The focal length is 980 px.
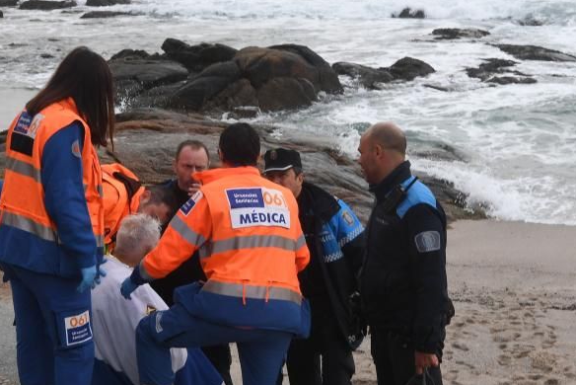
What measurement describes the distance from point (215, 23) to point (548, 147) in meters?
17.5

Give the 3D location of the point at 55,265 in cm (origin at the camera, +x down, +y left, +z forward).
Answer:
(26, 83, 357)

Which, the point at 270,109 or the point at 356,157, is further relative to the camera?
the point at 270,109

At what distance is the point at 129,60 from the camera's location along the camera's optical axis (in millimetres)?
18840

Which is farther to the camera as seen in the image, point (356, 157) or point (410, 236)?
point (356, 157)

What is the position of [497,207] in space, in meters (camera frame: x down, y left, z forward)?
(0.17, -2.41, 11.17)

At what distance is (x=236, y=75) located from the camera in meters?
17.2

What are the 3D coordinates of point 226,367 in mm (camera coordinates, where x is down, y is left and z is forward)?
(835, 293, 4691)

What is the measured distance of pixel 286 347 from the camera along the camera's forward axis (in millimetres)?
3859

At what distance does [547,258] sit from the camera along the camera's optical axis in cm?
928

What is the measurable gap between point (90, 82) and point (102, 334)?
112 cm

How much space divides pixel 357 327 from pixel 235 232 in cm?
95

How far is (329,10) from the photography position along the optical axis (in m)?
32.2

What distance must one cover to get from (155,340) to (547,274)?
225 inches

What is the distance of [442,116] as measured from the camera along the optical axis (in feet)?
53.8

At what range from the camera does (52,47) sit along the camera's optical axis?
78.4ft

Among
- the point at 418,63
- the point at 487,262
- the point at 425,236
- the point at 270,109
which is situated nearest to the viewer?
the point at 425,236

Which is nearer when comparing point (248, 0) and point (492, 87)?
point (492, 87)

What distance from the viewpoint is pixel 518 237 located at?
10028mm

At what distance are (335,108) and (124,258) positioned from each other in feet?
43.1

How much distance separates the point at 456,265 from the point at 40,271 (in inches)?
239

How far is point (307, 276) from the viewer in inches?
169

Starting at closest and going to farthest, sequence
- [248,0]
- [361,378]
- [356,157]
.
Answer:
[361,378] < [356,157] < [248,0]
